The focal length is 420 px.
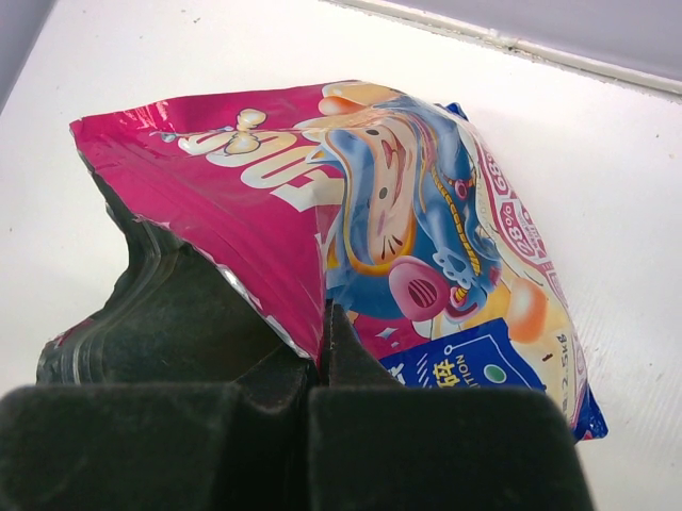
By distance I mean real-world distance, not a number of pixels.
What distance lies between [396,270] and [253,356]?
0.099m

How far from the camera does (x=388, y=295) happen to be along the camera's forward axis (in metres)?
0.196

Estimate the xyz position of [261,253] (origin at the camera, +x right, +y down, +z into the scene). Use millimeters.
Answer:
(-22, -1, 112)

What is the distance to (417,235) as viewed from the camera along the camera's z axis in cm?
21.6

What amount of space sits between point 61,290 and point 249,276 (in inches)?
20.38

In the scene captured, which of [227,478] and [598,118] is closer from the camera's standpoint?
[227,478]

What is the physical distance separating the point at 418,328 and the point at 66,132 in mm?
559

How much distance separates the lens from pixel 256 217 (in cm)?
12.1

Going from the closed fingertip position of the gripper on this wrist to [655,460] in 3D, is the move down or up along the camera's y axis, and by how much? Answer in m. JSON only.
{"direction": "down", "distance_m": 0.151}

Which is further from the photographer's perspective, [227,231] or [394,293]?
[394,293]

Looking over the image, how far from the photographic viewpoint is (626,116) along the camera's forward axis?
15.45 inches

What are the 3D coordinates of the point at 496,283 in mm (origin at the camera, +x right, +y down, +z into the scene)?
(90, 15, 247)

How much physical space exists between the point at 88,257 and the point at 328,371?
51.9 cm

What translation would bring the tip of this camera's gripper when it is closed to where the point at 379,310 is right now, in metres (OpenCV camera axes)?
(0.022, 0.004, 0.043)

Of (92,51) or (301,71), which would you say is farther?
(92,51)

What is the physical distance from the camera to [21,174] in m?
0.548

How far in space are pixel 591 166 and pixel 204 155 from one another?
37.4 cm

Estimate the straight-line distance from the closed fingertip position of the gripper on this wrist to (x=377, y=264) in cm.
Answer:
5.1

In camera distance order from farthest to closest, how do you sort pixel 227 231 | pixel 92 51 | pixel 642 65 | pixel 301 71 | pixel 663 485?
pixel 92 51
pixel 301 71
pixel 642 65
pixel 663 485
pixel 227 231

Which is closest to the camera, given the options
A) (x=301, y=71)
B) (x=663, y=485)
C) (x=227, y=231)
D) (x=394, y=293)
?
(x=227, y=231)

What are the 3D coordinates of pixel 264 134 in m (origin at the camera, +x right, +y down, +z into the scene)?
(-0.033, -0.051, 0.174)

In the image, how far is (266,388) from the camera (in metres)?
0.077

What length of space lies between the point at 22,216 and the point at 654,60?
736 mm

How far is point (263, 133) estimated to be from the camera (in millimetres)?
176

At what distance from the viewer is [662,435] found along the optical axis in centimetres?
34.9

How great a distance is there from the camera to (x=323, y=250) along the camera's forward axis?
0.441 ft

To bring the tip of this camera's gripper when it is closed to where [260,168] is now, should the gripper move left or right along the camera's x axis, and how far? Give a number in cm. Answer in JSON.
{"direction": "left", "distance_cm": 2.3}
